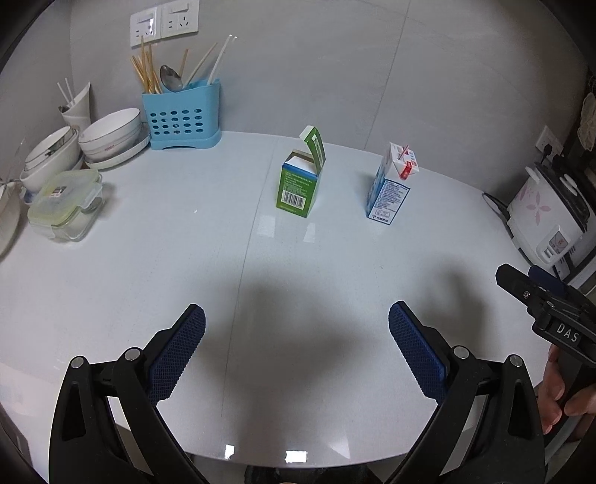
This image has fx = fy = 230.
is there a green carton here yes
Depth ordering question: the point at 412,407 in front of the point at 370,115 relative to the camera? yes
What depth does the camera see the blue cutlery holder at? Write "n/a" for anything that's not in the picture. ~13.5 inches
